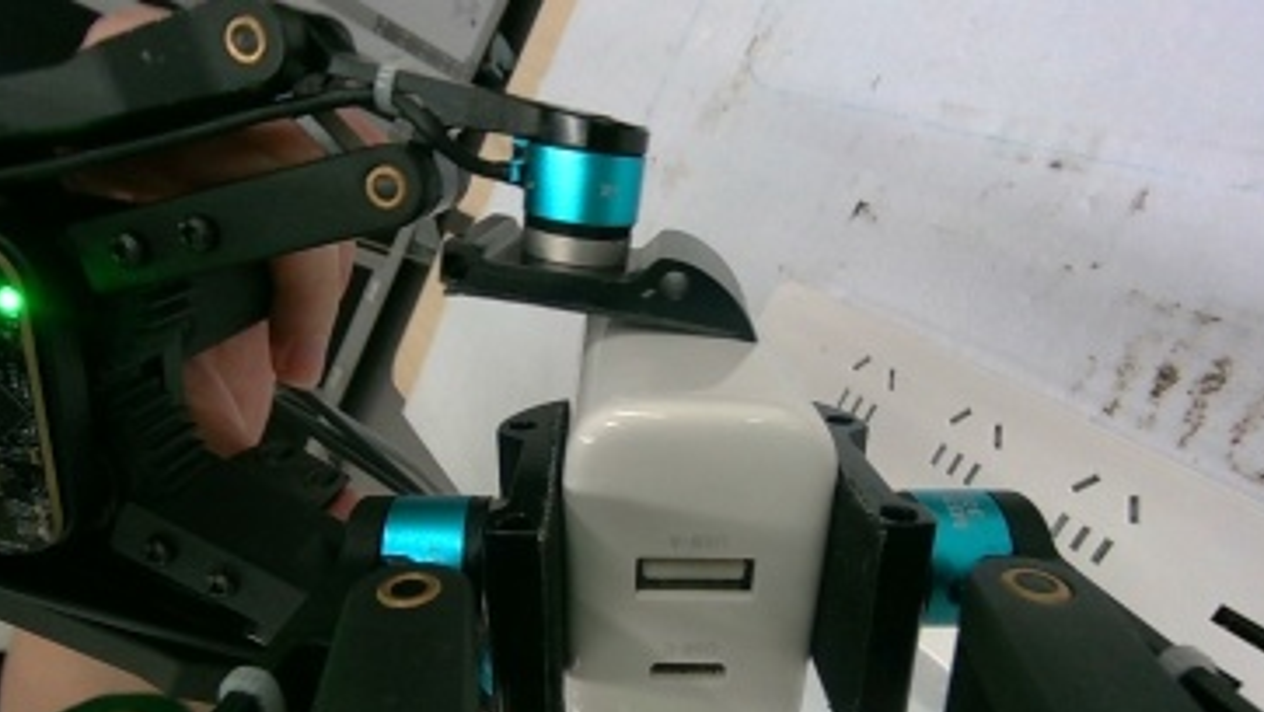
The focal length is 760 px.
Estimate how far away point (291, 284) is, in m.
0.15
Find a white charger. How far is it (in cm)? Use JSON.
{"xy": [703, 465], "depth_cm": 8.4}
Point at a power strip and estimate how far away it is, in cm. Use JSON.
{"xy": [1216, 567], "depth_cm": 19.0}
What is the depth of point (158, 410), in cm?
12.4
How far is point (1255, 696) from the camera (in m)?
0.18
